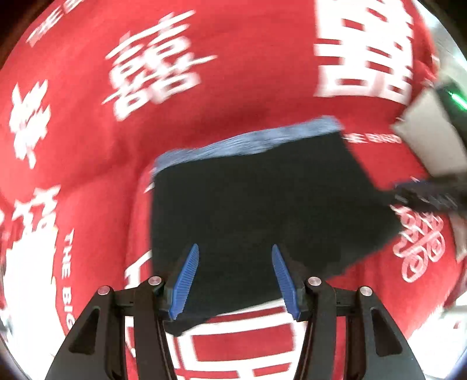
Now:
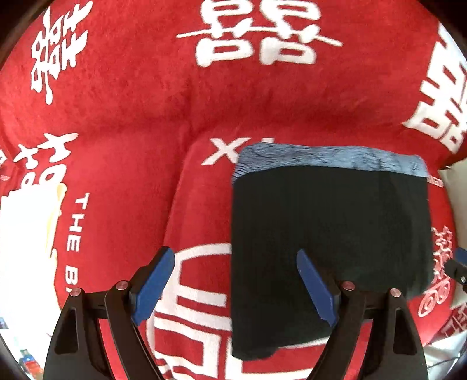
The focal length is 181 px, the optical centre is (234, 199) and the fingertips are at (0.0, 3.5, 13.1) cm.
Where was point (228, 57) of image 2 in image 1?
[135, 107]
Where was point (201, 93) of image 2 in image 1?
[127, 139]
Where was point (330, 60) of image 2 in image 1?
[211, 74]
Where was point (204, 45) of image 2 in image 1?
[119, 104]
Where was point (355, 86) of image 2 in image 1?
[244, 84]
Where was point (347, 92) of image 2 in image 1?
[239, 92]
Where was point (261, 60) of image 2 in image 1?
[156, 100]
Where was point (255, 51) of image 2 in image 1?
[150, 96]
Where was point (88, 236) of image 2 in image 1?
[75, 262]
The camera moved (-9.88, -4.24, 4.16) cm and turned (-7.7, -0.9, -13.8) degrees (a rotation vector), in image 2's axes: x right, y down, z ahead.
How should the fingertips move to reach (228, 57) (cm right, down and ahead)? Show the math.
Match in image 1: (135, 107)
Lens distortion: too large to triangulate
Estimated depth ≈ 15.5 cm
Right of the camera ≈ -0.7 cm
Down from the camera ≈ -15.7 cm
Offset = (right, down, depth) - fingertips = (-0.7, -15.7, 15.5) - (0.0, 3.5, 13.1) = (-0.7, -19.2, 2.4) cm
If I closed now, would that point be between the fingertips? no
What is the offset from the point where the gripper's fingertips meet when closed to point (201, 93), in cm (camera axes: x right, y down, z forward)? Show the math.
Match in image 1: (127, 139)
Lens distortion: too large to triangulate
Estimated depth ≈ 20.2 cm
Right of the camera ≈ -4.3 cm
Down from the camera ≈ -13.7 cm
Offset = (right, down, depth) - fingertips = (-4.3, -13.7, 20.2) - (0.0, 3.5, 13.1) = (-4.3, -17.2, 7.1) cm
If I closed now, would that point be between the fingertips? no
